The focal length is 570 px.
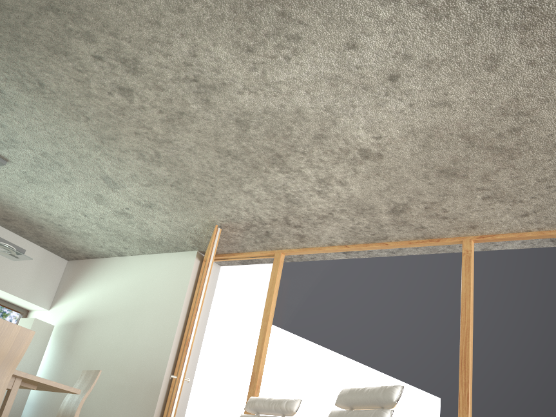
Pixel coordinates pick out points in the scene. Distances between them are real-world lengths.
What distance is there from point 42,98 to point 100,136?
52 cm

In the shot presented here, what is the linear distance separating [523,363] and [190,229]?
10.6ft

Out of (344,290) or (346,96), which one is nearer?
(346,96)

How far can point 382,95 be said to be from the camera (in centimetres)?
338

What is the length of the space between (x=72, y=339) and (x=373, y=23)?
17.4 ft

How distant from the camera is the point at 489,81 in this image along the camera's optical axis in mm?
3115

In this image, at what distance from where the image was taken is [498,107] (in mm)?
3297

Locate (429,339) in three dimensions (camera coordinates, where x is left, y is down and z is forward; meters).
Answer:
(-1.21, 1.04, 4.59)

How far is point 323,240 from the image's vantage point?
5.40 meters

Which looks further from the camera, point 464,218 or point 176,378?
point 176,378

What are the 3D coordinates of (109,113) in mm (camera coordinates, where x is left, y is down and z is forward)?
(1209, -686, 4082)

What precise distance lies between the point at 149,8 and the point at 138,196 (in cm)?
247

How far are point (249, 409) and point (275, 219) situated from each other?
1.62 metres

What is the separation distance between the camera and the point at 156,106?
3.90m

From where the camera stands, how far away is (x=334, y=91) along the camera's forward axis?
3428 millimetres

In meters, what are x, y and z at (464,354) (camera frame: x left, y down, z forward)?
(-1.42, 1.11, 4.37)

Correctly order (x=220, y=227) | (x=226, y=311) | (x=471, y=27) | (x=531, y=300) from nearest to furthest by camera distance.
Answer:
(x=471, y=27), (x=531, y=300), (x=220, y=227), (x=226, y=311)

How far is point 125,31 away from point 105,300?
4.12 m

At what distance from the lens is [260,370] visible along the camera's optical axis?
5274 millimetres

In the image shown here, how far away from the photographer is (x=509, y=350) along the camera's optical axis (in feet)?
13.9

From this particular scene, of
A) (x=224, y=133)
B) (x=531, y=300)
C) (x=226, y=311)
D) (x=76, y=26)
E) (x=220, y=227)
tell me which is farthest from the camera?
(x=226, y=311)

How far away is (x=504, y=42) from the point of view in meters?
2.85

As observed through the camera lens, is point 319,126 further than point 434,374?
No
